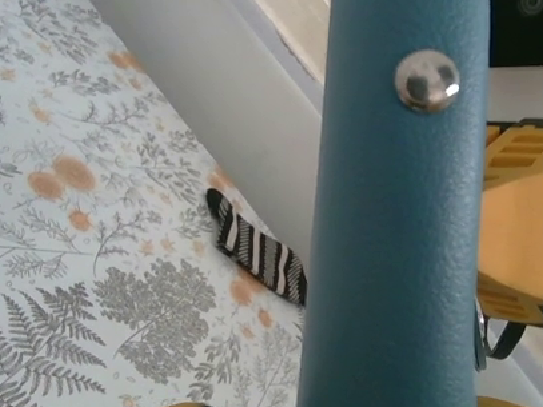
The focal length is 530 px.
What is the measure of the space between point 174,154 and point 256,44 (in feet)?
0.782

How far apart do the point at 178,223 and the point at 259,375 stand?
179 mm

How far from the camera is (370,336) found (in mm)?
65

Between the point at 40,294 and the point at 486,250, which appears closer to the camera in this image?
the point at 486,250

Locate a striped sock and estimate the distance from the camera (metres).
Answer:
[259, 259], 0.623 metres

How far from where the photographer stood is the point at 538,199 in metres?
0.112

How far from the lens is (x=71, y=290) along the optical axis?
0.401 m

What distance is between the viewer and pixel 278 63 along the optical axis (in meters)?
0.780

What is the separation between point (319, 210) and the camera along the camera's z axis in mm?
73

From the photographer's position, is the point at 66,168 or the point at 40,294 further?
the point at 66,168

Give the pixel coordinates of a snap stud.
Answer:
(428,80)

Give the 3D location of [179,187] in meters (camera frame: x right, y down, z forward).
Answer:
(-0.103, -0.017, 0.613)

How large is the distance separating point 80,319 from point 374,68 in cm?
37.0

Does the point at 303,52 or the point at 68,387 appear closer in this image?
the point at 68,387

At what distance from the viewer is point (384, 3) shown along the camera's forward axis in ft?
0.215

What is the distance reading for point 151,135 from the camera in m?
0.640

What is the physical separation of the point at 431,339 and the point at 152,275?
43.6 centimetres

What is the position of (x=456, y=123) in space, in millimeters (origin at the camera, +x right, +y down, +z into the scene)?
(24, -10, 66)

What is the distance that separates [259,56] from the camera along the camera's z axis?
78.6cm
